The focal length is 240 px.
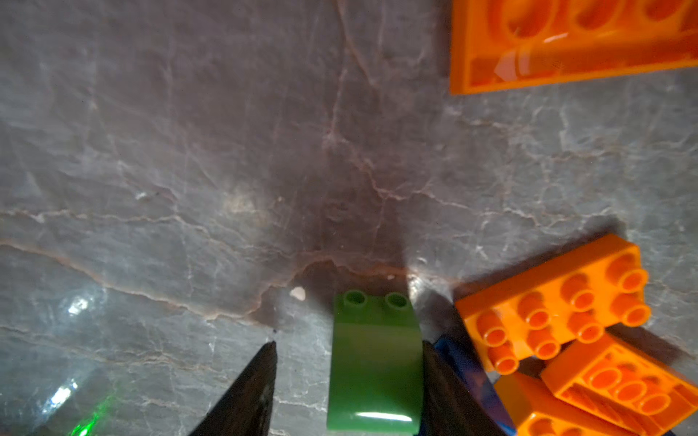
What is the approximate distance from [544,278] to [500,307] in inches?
0.75

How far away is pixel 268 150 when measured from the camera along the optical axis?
0.08 m

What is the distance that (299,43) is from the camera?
0.07 metres

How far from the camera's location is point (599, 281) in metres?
0.09

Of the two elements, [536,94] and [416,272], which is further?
[416,272]

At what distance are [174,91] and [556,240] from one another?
142 millimetres

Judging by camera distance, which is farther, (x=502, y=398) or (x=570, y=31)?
(x=502, y=398)

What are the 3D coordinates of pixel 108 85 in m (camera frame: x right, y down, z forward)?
(-0.072, -0.037, 0.074)

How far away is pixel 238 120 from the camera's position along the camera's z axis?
0.08 meters

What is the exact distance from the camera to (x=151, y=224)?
0.295ft

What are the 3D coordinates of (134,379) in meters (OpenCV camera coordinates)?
(-0.101, 0.073, 0.117)

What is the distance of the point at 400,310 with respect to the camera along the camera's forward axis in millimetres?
88

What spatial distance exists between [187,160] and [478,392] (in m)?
0.13

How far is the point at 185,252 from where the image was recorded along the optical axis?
9.4 cm

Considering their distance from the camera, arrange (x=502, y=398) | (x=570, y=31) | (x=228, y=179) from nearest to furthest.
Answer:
1. (x=570, y=31)
2. (x=228, y=179)
3. (x=502, y=398)

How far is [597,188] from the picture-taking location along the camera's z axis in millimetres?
87

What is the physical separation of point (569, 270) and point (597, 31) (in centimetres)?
7.0

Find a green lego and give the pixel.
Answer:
(373,362)
